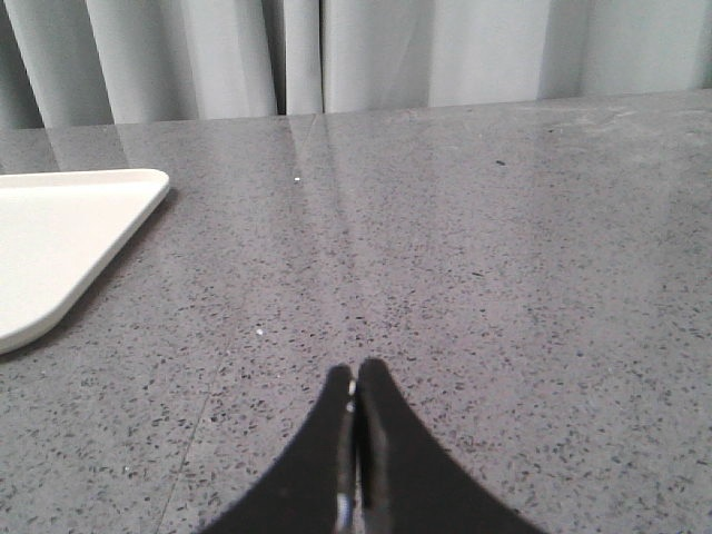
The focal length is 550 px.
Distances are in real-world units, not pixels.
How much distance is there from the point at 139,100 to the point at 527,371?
1.809 feet

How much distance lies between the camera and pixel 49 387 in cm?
23.5

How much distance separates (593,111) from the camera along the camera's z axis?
1.794 feet

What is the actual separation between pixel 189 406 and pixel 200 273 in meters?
0.11

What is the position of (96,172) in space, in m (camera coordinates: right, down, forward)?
(-0.202, -0.064, 0.435)

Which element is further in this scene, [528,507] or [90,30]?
[90,30]

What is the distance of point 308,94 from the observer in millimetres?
607

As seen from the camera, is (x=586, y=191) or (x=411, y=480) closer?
(x=411, y=480)

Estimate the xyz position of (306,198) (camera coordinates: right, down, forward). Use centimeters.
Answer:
(-3.4, -4.1, 40.2)

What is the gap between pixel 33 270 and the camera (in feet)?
1.06

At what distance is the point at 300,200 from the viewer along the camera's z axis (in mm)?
398

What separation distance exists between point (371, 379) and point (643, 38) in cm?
63.6

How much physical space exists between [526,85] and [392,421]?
1.910ft

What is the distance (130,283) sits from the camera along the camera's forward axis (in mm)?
309

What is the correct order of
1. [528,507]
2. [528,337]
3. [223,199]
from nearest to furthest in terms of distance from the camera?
[528,507], [528,337], [223,199]

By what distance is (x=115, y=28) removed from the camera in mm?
582

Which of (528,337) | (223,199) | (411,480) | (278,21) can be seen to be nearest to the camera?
(411,480)

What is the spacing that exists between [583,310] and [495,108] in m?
0.37

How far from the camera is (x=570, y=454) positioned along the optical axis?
0.19 meters

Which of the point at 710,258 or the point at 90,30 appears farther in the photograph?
the point at 90,30

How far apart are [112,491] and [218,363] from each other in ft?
0.22

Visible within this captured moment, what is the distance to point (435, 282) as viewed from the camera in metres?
0.29

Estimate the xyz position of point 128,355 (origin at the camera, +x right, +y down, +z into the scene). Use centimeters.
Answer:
(-10.2, 4.6, 25.1)
